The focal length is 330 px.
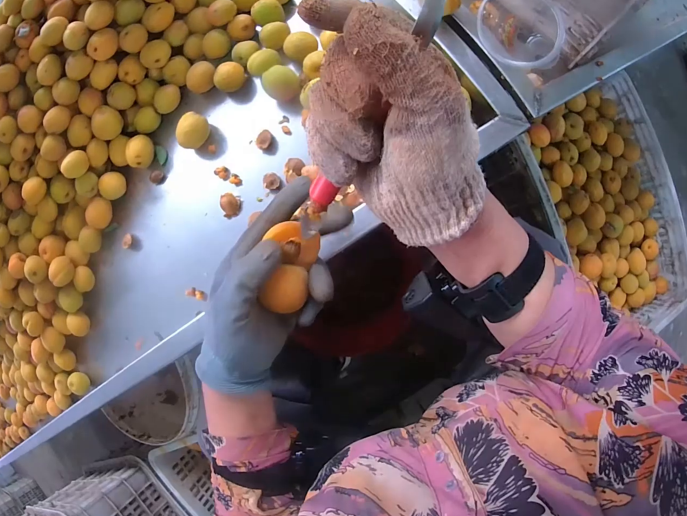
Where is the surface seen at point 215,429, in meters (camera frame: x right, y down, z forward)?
(-0.111, 0.151, 0.249)

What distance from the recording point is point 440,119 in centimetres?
13.2

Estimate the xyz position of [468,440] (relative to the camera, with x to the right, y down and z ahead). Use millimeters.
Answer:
(94, 136, 210)

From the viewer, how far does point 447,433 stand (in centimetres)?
23.2

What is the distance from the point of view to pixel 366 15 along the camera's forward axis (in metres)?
0.112

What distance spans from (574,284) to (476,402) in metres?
0.120

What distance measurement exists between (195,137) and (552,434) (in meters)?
0.442

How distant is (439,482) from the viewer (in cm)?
20.1

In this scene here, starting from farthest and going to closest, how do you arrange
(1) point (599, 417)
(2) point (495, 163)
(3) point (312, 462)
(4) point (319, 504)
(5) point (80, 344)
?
(2) point (495, 163) > (5) point (80, 344) > (3) point (312, 462) > (4) point (319, 504) > (1) point (599, 417)

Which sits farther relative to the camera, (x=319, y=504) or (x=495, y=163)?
(x=495, y=163)

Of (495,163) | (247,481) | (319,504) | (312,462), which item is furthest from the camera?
(495,163)

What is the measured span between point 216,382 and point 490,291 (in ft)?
0.687

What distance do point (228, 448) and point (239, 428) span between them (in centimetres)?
2.3

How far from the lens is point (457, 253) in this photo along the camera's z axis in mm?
196

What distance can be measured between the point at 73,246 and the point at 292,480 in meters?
0.424

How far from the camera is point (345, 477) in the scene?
23.3 cm

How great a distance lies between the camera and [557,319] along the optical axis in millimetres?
197

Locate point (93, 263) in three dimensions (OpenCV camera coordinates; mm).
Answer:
(-385, 12, 410)

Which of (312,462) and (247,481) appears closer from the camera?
(247,481)

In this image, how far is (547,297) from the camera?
0.195 metres

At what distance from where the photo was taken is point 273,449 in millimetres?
262

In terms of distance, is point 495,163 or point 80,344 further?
point 495,163

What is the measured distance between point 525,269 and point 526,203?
0.408 metres
